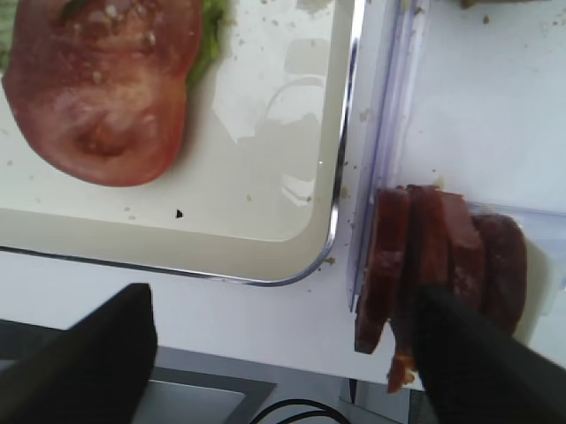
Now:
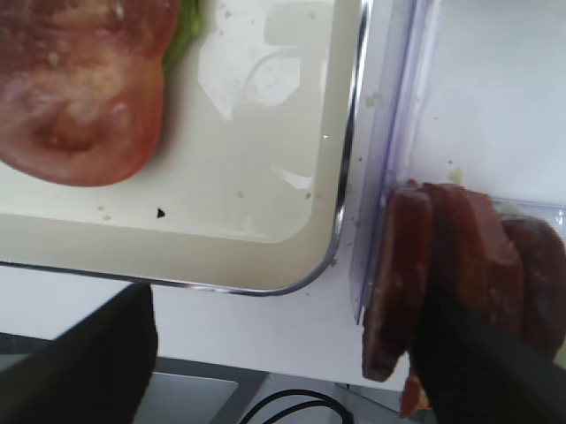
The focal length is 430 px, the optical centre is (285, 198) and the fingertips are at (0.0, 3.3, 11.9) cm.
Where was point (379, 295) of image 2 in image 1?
[366, 272]
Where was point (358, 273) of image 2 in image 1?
[353, 268]
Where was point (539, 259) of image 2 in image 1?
[500, 245]
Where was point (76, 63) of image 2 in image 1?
[115, 80]
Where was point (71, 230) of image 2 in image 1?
[100, 228]
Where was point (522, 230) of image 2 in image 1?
[488, 222]
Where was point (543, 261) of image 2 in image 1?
[503, 246]
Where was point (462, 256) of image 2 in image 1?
[432, 240]
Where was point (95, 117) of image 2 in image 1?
[128, 125]
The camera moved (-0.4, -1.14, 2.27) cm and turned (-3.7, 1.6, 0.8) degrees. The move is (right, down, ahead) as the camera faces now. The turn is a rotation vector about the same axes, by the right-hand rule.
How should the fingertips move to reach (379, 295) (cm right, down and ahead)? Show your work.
Match in image 1: (366, 272)
Lens distortion: small
Corrected for the turn = (366, 272) rotated by (3.7, -1.6, -0.8) degrees = (354, 242)
Shift in y = 242 − 295 = -53 px
Pixels from centre = 242 − 198 = 44 px
Depth = (focal length × move down − pixels from centre × move ahead) / shift = (430 × (-1.14) − 44 × 2.27) / (-53) = (-490.2 − 99.88) / (-53) = -590.08 / (-53) = 11.1 cm
Right of the camera = (x − centre x) × depth / focal length = (379 − 285) × 11.1 / 430 = 2.4 cm
Down from the camera = (y − centre y) × depth / focal length = (295 − 198) × 11.1 / 430 = 2.5 cm
Offset = (right, down, depth) − fingertips = (2.4, 2.5, 11.1) − (0.0, 3.3, 11.9) = (2.4, -0.8, -0.8) cm
Would the fingertips close on that exact spot? maybe
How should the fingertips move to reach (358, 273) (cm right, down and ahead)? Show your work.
Match in image 1: (353, 268)
Lens distortion: small
Corrected for the turn = (353, 268) rotated by (3.7, -1.6, -0.8) degrees = (341, 239)
Shift in y = 239 − 273 = -34 px
Pixels from centre = 239 − 198 = 41 px
Depth = (focal length × move down − pixels from centre × move ahead) / shift = (430 × (-1.14) − 41 × 2.27) / (-34) = (-490.2 − 93.07) / (-34) = -583.27 / (-34) = 17.2 cm
Right of the camera = (x − centre x) × depth / focal length = (358 − 285) × 17.2 / 430 = 2.9 cm
Down from the camera = (y − centre y) × depth / focal length = (273 − 198) × 17.2 / 430 = 3.0 cm
Offset = (right, down, depth) − fingertips = (2.9, 3.0, 17.2) − (0.0, 3.3, 11.9) = (2.9, -0.3, 5.3) cm
Would the fingertips close on that exact spot? no
